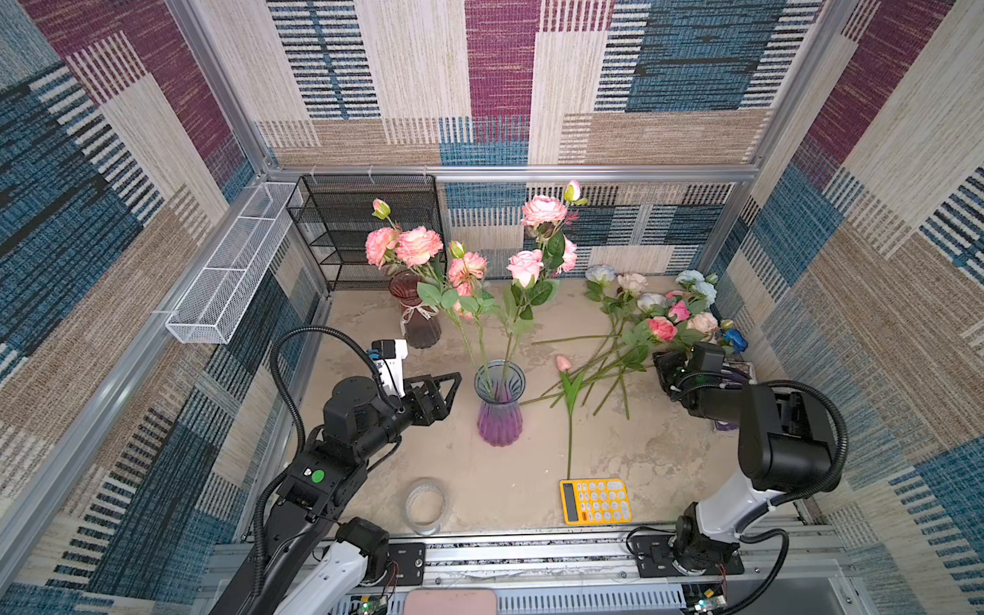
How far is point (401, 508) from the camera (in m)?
0.775
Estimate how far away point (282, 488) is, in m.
0.473
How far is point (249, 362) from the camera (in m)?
0.888
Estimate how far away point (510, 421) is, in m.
0.937
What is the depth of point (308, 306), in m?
1.180
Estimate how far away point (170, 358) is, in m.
0.678
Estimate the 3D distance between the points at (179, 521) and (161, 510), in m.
0.050
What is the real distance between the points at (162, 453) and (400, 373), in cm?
44.1
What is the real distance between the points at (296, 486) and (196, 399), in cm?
41.3
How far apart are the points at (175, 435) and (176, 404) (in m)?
0.055
